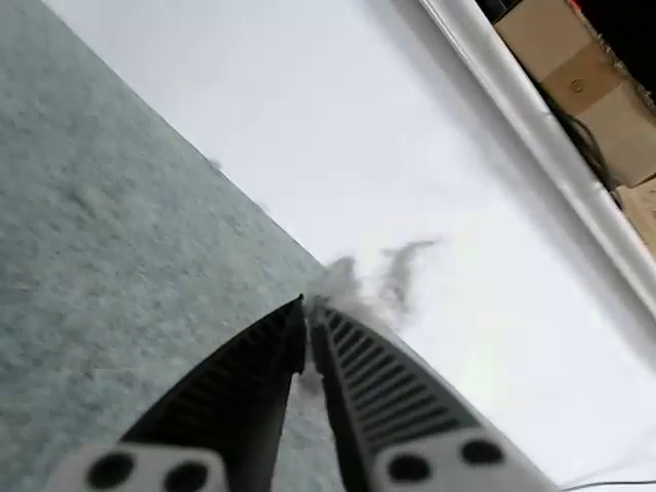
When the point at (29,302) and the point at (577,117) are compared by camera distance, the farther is the point at (577,117).
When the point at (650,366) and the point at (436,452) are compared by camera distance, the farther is the point at (650,366).
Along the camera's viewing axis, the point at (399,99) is 415 millimetres out.
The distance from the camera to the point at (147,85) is 408 millimetres.
